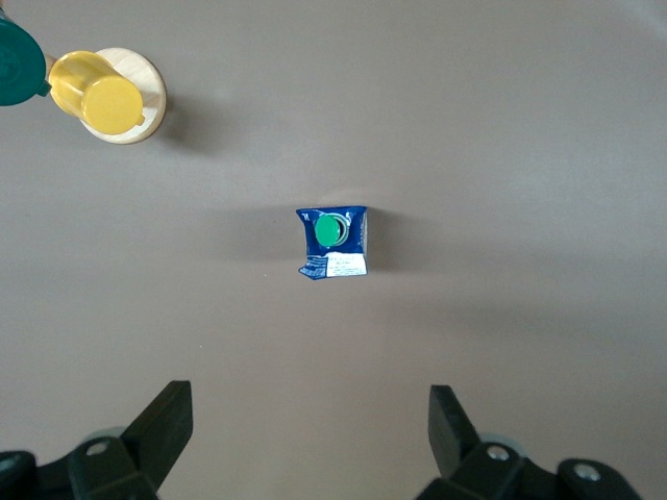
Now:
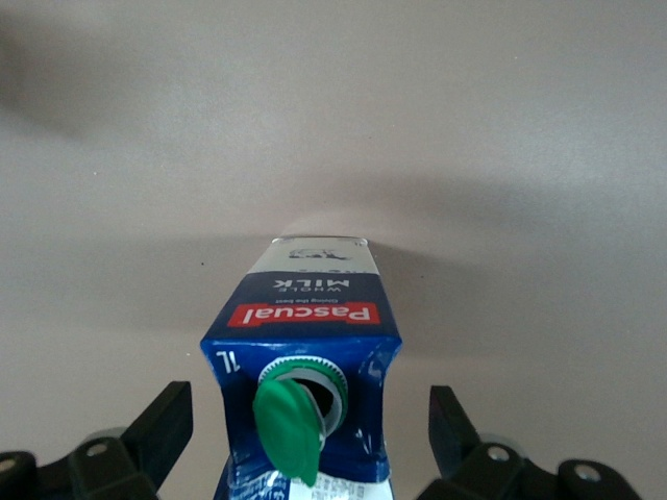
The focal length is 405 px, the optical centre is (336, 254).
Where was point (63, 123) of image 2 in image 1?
[205, 148]
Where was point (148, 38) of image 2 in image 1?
[251, 104]
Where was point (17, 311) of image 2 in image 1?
[173, 251]
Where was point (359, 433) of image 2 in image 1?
[352, 238]
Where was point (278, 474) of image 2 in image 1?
[324, 251]
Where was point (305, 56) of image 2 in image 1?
[330, 110]
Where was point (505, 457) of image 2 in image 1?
on the gripper
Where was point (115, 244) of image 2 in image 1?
[228, 211]
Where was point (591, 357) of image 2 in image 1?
[500, 274]
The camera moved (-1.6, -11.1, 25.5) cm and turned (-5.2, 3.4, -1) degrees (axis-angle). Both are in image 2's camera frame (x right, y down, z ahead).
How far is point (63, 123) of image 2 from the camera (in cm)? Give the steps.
Same point in image 1: (205, 148)
Lens distortion: small
Corrected for the turn = (205, 148) rotated by (5.2, -3.4, 1) degrees = (176, 102)
Disparity in x = 176 - 63 = 113 px
Pixels from centre = 176 - 336 = -160 px
Depth = (focal length * move right - pixels from centre * move ahead) / disparity = (405 * (-1.6) - (-160) * 25.5) / 113 = (-648 - (-4080)) / 113 = 3432 / 113 = 30.4 cm
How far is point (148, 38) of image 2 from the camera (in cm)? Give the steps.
Same point in image 1: (251, 104)
Lens distortion: small
Corrected for the turn = (251, 104) rotated by (5.2, -3.4, 1) degrees = (225, 56)
Disparity in x = 225 - 148 = 77 px
Pixels from centre = 225 - 336 = -111 px
Depth = (focal length * move right - pixels from centre * move ahead) / disparity = (405 * (-1.6) - (-111) * 25.5) / 77 = (-648 - (-2830.5)) / 77 = 2182.5 / 77 = 28.3 cm
